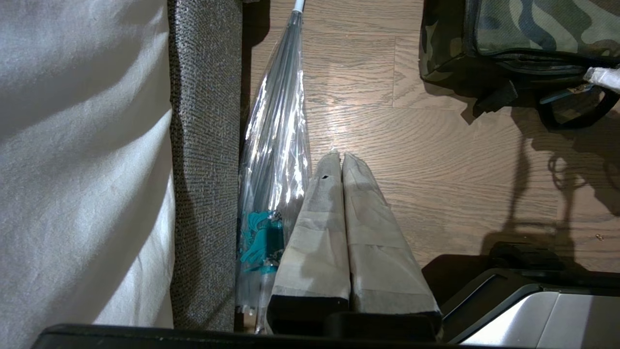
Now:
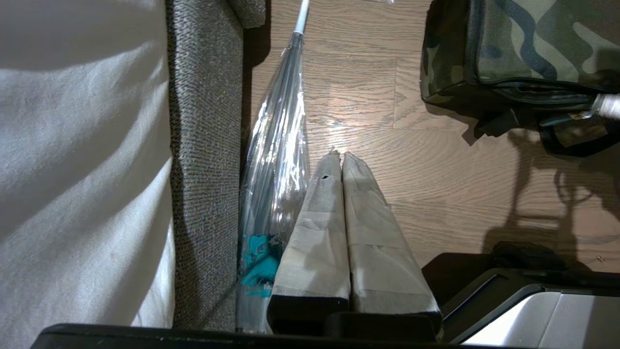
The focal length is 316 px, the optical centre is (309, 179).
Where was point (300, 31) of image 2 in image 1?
[299, 9]
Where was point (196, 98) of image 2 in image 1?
[196, 56]
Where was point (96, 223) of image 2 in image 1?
[96, 152]
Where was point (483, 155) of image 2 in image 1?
[482, 134]
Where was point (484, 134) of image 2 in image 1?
[483, 113]
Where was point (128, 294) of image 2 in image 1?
[128, 233]
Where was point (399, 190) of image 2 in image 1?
[399, 169]
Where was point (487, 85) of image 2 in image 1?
[486, 57]
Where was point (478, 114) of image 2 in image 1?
[477, 91]
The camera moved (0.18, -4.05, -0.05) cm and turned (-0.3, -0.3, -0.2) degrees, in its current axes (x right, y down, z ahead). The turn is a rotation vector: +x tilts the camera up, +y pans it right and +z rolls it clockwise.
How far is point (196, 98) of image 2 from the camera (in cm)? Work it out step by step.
Same point in image 1: (196, 56)
Lens distortion: small
Corrected for the turn = (196, 56) rotated by (0.3, 0.3, 0.2) degrees = (198, 54)
Shift in y = 54 − 98 = -44 px
Pixels from centre = 54 − 179 = -125 px
Depth = (focal length × move down − pixels from centre × move ahead) / shift = (316 × (-4.05) − (-125) × (-0.05)) / (-44) = (-1279.8 − 6.25) / (-44) = -1286.05 / (-44) = 29.2 cm
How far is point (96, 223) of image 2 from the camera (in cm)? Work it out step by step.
Same point in image 1: (96, 152)
Lens distortion: small
Corrected for the turn = (96, 152) rotated by (0.3, 0.3, 0.2) degrees = (98, 150)
Shift in y = 150 − 223 = -73 px
Pixels from centre = 150 − 179 = -29 px
Depth = (focal length × move down − pixels from centre × move ahead) / shift = (316 × (-4.05) − (-29) × (-0.05)) / (-73) = (-1279.8 − 1.45) / (-73) = -1281.25 / (-73) = 17.6 cm
